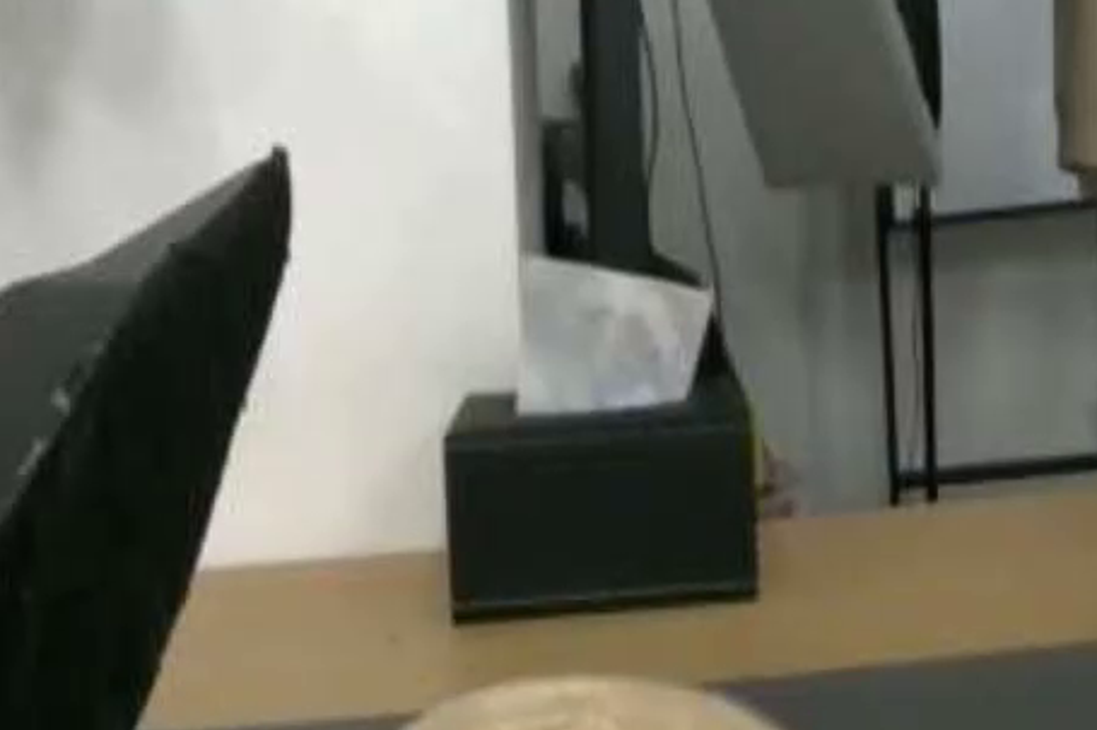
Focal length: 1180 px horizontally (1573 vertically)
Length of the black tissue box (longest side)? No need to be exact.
8 in
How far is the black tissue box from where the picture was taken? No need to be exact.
29 in
